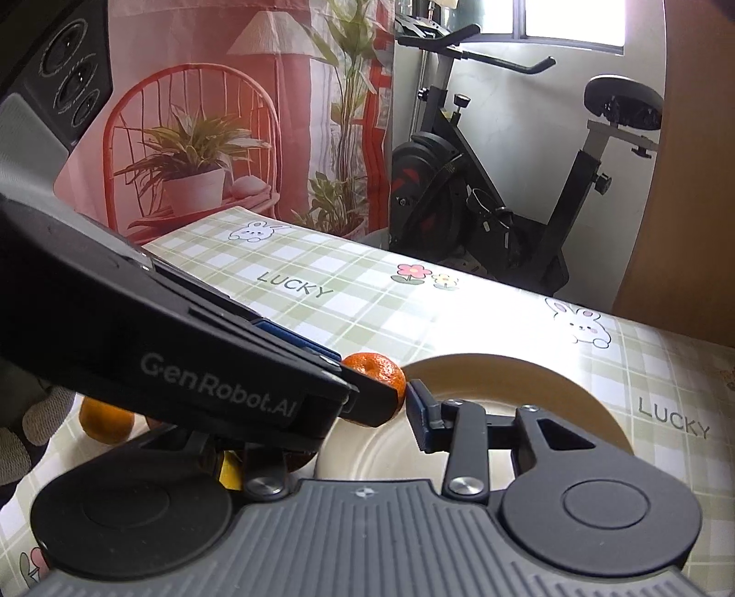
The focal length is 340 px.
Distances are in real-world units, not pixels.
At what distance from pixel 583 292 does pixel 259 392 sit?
1.290 metres

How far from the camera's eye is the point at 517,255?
3.026 ft

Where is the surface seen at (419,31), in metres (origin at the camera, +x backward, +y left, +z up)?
(-0.866, -0.185, 0.901)

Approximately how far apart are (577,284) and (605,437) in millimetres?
1096

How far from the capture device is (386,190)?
3.878ft

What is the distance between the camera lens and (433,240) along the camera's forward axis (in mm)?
1218

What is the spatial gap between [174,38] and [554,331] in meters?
0.822

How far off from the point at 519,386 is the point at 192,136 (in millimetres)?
724

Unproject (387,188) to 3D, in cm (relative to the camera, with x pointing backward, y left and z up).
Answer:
(-118.1, -8.4, 40.7)

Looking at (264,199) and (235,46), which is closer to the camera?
(235,46)

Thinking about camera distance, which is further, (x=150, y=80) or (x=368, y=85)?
(x=368, y=85)

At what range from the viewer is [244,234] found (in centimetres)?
49.8

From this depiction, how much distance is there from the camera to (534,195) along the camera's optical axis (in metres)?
1.108

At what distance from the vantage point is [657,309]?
0.373m

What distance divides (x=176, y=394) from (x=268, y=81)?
2.666 ft

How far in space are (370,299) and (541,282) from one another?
29.90 inches

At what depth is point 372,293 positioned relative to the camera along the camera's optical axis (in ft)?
1.183

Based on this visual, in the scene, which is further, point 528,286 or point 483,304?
point 528,286

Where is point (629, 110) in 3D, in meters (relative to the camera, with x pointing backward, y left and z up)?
(-0.484, -0.575, 0.417)

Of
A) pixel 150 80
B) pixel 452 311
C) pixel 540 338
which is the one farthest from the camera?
pixel 150 80

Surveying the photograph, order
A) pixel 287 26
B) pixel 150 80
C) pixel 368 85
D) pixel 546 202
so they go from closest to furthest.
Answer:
pixel 150 80
pixel 287 26
pixel 368 85
pixel 546 202

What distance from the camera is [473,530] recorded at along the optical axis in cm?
4.2

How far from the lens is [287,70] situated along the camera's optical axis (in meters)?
0.665
